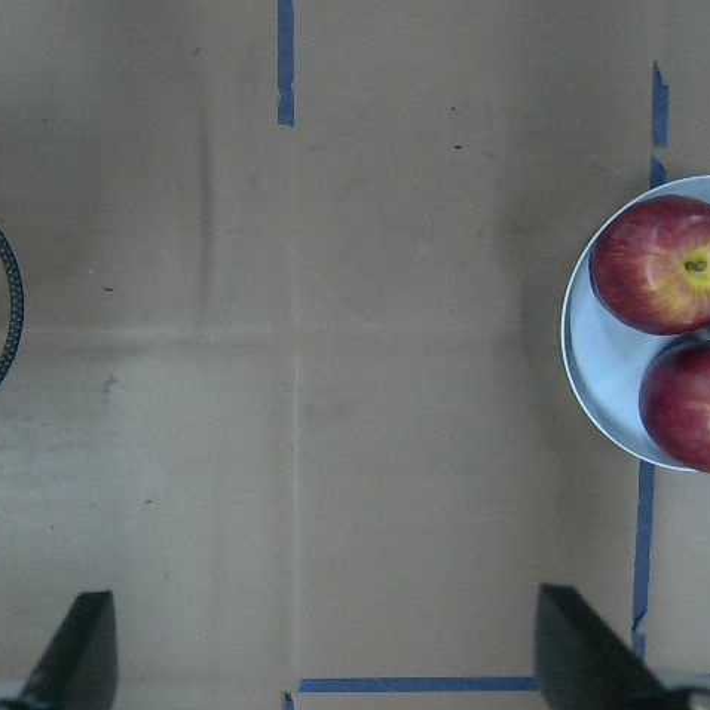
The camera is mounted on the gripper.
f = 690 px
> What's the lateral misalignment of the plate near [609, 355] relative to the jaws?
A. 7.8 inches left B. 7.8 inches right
B. 7.8 inches right
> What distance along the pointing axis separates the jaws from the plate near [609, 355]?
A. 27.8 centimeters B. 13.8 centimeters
A. 27.8 centimeters
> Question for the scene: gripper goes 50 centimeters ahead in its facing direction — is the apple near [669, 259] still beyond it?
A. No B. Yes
A. No
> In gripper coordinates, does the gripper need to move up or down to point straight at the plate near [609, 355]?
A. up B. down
A. up
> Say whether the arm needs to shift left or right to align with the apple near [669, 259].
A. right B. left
A. right
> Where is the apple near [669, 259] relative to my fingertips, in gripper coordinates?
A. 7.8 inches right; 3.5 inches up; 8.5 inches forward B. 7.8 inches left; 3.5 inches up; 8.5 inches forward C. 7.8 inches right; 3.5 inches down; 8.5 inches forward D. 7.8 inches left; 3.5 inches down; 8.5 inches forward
A. 7.8 inches right; 3.5 inches up; 8.5 inches forward
